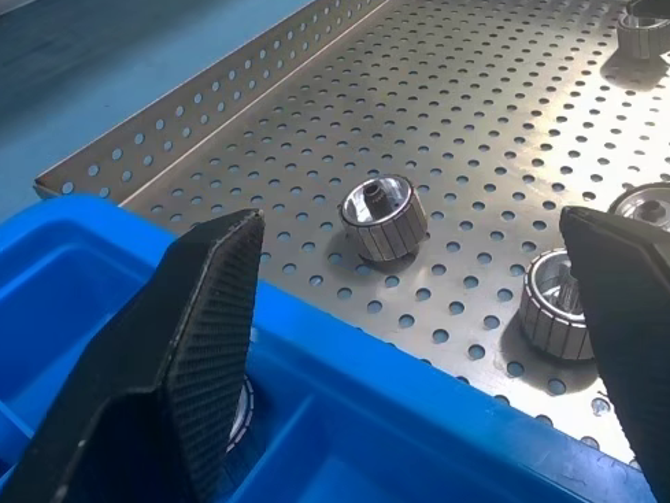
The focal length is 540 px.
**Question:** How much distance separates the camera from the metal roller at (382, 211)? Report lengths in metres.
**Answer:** approximately 0.235 m

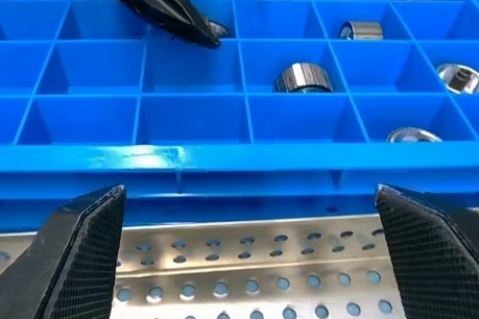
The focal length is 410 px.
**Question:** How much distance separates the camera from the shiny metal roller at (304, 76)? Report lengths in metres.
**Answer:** approximately 0.230 m

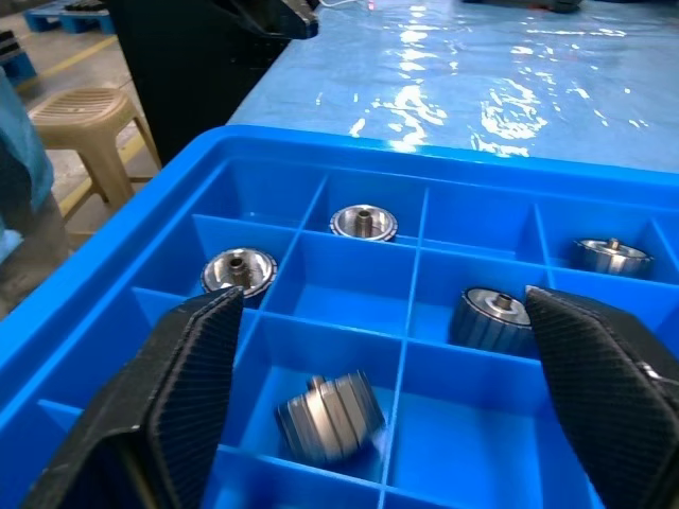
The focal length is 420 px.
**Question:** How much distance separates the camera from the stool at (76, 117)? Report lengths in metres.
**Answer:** approximately 1.176 m

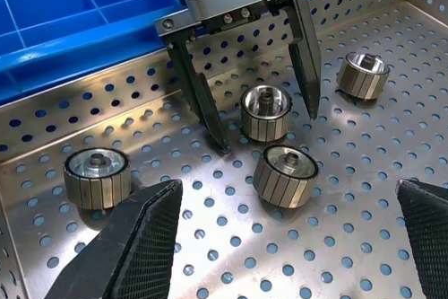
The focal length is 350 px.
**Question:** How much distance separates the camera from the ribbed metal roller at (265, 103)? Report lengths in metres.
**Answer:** approximately 0.231 m

